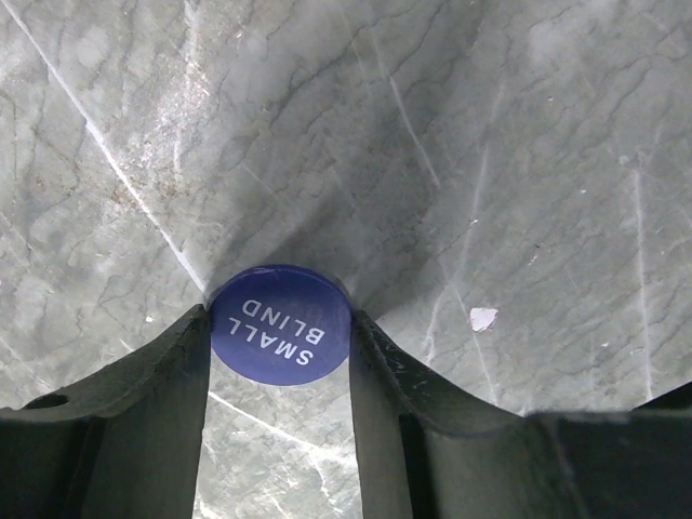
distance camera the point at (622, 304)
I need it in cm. 15.2 centimetres
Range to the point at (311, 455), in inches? 7.4 inches
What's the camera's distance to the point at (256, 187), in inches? 5.0 inches
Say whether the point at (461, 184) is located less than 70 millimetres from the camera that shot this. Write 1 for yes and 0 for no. 0
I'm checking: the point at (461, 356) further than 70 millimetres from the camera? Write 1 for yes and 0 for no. 1
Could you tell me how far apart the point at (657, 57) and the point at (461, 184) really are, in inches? 2.0 inches
